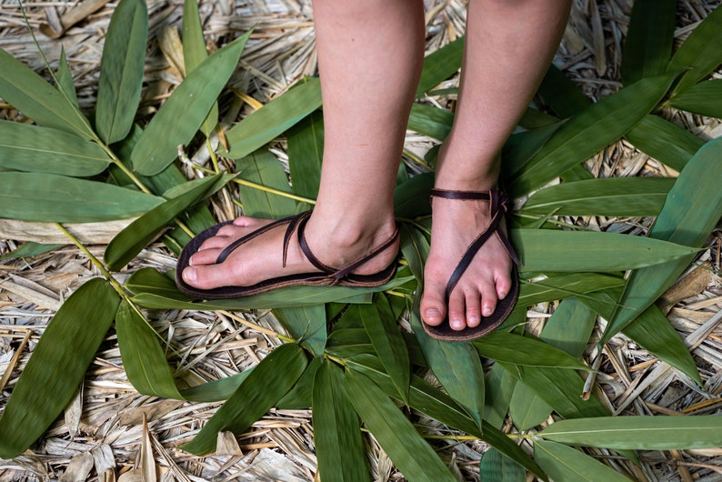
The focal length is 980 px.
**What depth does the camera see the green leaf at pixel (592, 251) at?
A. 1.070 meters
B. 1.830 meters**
A. 1.070 meters

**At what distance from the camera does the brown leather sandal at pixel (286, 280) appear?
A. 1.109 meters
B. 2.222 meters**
A. 1.109 meters

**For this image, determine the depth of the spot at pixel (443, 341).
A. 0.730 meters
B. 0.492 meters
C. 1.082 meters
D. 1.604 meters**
C. 1.082 meters

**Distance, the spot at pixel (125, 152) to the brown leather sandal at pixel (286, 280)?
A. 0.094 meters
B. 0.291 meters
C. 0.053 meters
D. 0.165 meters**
B. 0.291 meters

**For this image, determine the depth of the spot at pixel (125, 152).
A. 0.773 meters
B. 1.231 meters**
B. 1.231 meters

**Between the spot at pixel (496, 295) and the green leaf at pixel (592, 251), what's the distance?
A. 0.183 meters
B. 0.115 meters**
B. 0.115 meters

